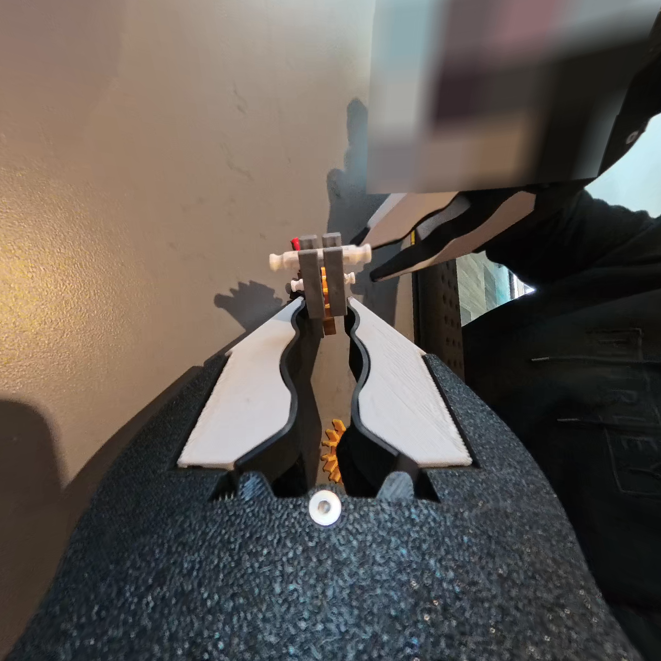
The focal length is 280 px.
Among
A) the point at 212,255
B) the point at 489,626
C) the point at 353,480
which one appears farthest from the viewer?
the point at 353,480

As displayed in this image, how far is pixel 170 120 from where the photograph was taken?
108 mm

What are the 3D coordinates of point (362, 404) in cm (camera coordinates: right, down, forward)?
(0.9, 2.1, 7.7)

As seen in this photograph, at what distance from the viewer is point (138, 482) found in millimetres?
59

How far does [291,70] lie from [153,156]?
0.390ft

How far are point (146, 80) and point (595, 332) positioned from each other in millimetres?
425

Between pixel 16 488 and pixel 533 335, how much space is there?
0.432m

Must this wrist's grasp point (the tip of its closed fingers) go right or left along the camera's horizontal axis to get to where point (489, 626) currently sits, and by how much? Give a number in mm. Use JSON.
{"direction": "right", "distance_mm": 22}

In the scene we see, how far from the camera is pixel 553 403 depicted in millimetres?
302

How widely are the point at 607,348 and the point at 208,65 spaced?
0.413m

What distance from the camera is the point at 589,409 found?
0.926 ft

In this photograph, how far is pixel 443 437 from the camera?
0.068 metres

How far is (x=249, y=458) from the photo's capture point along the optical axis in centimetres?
6.4

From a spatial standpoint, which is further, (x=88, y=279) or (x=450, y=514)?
(x=88, y=279)

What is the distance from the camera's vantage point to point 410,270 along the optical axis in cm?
17.1

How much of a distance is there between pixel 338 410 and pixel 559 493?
28.5 cm

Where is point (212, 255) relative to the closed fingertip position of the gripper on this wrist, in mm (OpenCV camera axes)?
(-50, -16, -34)

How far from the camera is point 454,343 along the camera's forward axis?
29.5 cm

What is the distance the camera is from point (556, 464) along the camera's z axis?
29.4 centimetres

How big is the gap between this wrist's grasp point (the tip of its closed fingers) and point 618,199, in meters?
3.742

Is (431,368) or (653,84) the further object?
(653,84)

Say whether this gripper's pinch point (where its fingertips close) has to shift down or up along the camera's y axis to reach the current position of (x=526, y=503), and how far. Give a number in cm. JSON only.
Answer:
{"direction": "down", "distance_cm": 5.0}

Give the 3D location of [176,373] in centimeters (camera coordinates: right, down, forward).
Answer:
(-5.7, 1.6, 10.2)

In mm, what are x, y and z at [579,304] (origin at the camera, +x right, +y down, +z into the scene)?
(300, -32, 333)

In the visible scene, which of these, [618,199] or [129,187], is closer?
[129,187]

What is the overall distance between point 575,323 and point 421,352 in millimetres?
338

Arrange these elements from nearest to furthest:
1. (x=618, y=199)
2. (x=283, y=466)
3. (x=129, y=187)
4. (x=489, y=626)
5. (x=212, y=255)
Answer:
(x=489, y=626)
(x=283, y=466)
(x=129, y=187)
(x=212, y=255)
(x=618, y=199)
